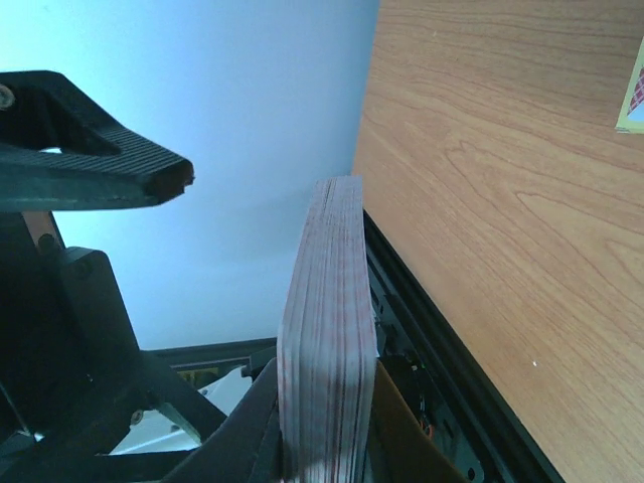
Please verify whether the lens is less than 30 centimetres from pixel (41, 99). yes
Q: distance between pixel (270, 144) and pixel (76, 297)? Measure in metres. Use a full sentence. A straight line from pixel (270, 144) to pixel (76, 297) would be 0.427 metres long.
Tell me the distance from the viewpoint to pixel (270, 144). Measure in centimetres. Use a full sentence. The depth of pixel (270, 144) is 53.2 centimetres.
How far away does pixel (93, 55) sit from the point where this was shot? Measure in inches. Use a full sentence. Pixel (93, 55) is at a depth of 17.0 inches.
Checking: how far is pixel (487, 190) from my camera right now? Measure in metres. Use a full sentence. Seen from the camera, pixel (487, 190) lies at a depth of 0.265 metres.
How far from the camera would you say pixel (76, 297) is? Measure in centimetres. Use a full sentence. Looking through the camera, pixel (76, 297) is about 13.2 centimetres away.
